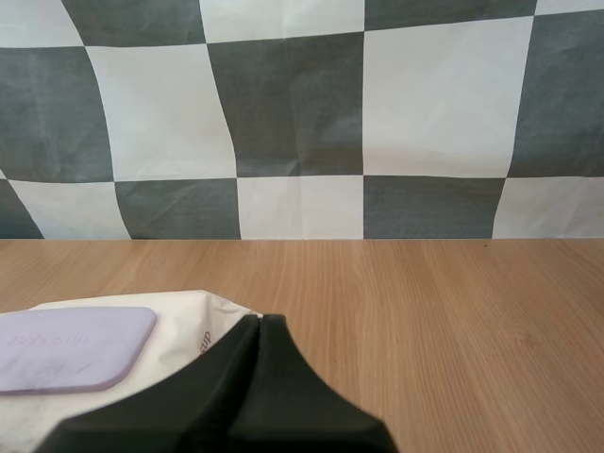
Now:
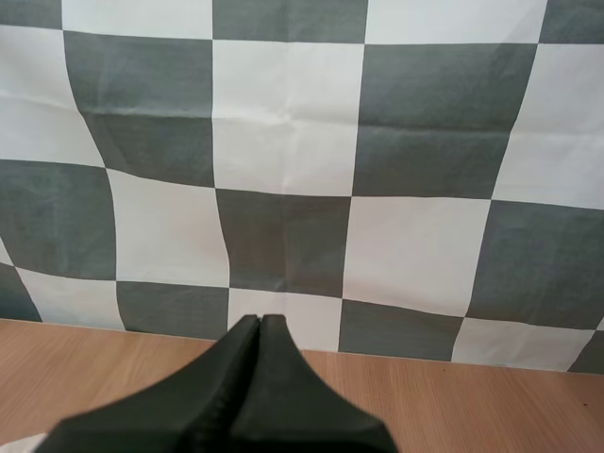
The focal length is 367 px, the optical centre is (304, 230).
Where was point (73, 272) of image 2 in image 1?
[67, 178]
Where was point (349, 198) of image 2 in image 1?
[362, 34]
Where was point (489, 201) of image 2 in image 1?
[531, 18]
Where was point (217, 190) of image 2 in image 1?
[209, 45]
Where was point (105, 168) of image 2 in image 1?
[84, 46]
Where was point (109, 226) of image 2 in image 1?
[98, 116]
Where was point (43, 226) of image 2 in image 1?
[28, 126]
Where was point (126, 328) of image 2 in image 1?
[132, 237]
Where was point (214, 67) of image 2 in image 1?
out of view
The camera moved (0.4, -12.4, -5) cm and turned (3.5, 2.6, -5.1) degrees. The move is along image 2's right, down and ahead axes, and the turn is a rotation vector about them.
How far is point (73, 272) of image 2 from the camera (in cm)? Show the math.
In image 1: (67, 178)
Lens distortion: small
With the camera's turn undone = (67, 178) rotated by (-3.5, -2.6, 5.1) degrees = (50, 177)
Parallax in y = 177 − 272 = -95 px
Pixels from centre = 177 − 230 = -53 px
Depth = (focal length × move down − pixels from centre × move ahead) ÷ parallax = (367 × (-12.4) − (-53) × (-5)) ÷ (-95) = (-4550.8 − 265) ÷ (-95) = -4815.8 ÷ (-95) = 50.7 cm
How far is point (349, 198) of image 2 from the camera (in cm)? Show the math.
In image 1: (362, 34)
Lens distortion: small
With the camera's turn undone = (362, 34) rotated by (-3.5, -2.6, 5.1) degrees = (359, 68)
Parallax in y = 68 − 198 = -130 px
Pixels from centre = 68 − 230 = -162 px
Depth = (focal length × move down − pixels from centre × move ahead) ÷ parallax = (367 × (-12.4) − (-162) × (-5)) ÷ (-130) = (-4550.8 − 810) ÷ (-130) = -5360.8 ÷ (-130) = 41.2 cm
